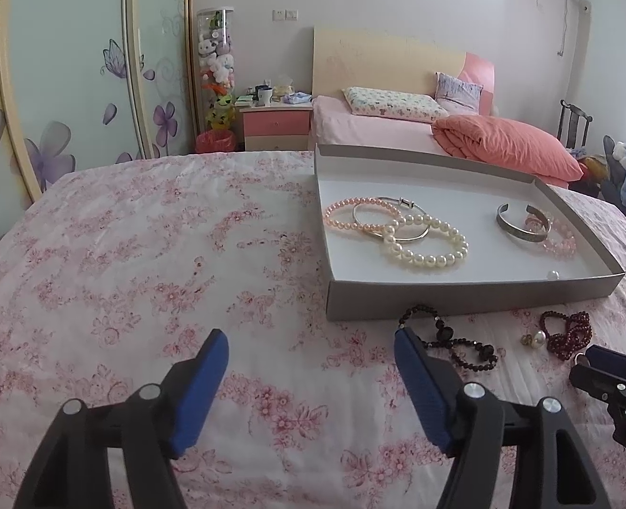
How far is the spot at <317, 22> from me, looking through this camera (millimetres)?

1570

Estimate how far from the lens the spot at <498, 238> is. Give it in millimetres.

249

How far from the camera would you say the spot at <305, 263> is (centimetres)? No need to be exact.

21

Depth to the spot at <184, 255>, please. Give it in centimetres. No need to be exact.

21

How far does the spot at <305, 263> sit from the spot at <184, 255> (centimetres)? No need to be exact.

10

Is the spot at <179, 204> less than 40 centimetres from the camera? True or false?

true

